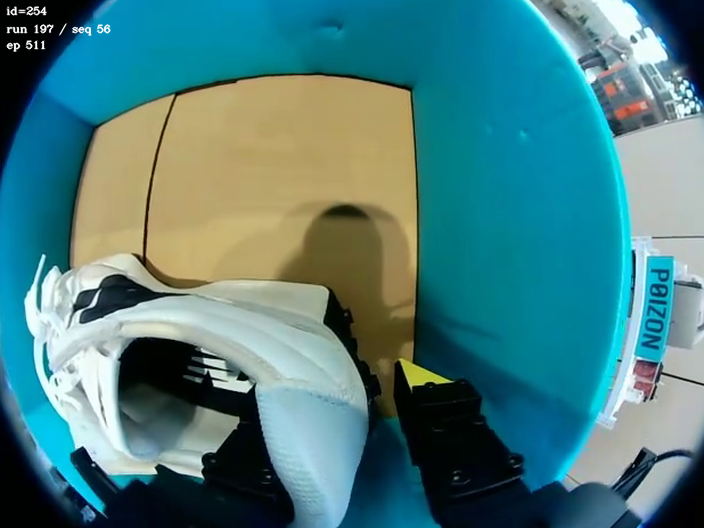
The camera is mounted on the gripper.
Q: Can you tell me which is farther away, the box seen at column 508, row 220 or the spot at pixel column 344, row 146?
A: The spot at pixel column 344, row 146.
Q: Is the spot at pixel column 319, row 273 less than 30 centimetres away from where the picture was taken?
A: Yes.
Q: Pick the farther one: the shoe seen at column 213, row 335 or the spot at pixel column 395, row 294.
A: The spot at pixel column 395, row 294.
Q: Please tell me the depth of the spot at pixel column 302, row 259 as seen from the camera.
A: 15.2 centimetres.
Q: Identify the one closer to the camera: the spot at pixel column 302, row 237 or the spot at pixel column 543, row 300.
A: The spot at pixel column 543, row 300.
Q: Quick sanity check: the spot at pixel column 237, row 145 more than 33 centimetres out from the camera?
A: No.
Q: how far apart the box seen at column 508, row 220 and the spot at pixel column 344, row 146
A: 12.1 centimetres.
